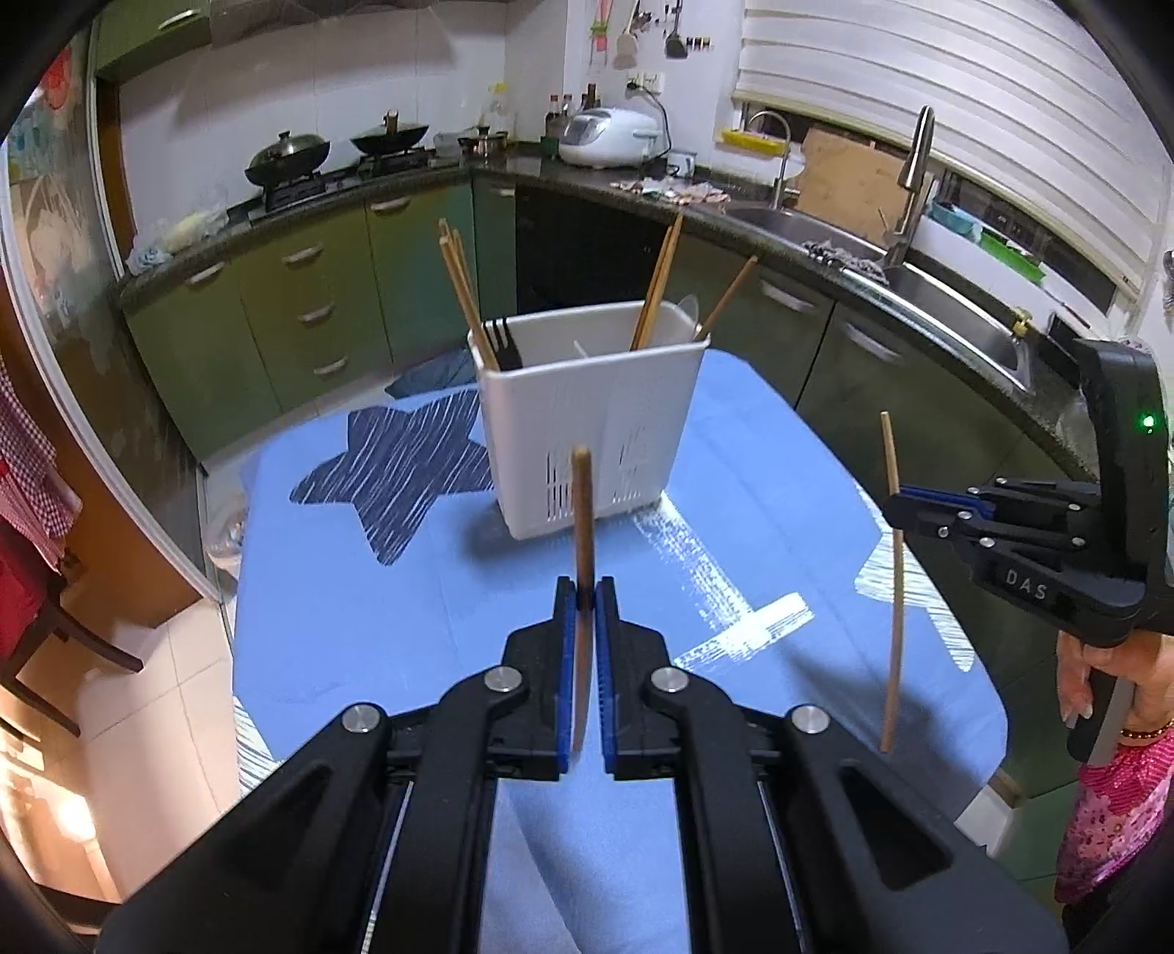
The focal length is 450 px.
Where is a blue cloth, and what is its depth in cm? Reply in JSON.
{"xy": [336, 627], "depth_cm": 28.5}
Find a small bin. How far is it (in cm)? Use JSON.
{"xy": [601, 395], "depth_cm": 26.3}
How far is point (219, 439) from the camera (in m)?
1.255
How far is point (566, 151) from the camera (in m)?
1.151
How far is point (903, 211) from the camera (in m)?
0.726
